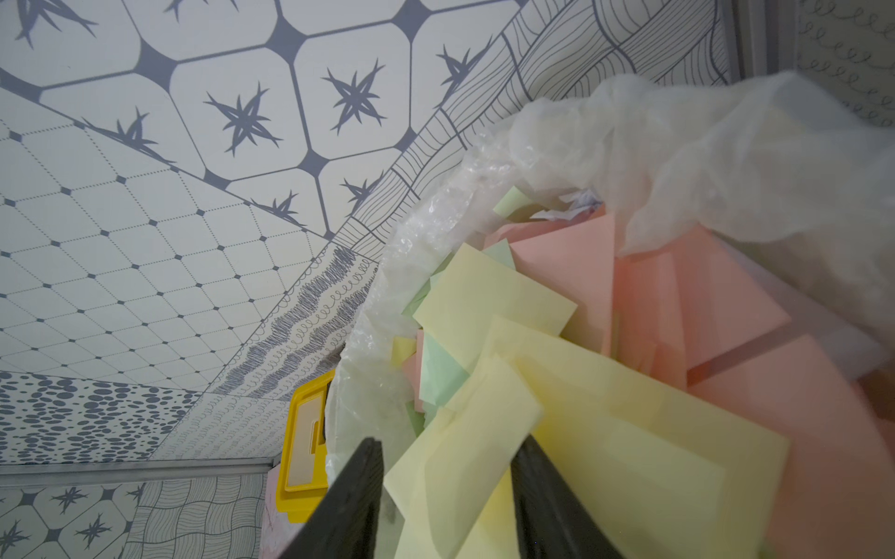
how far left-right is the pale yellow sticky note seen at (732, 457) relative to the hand Right by 7.9 centimeters.
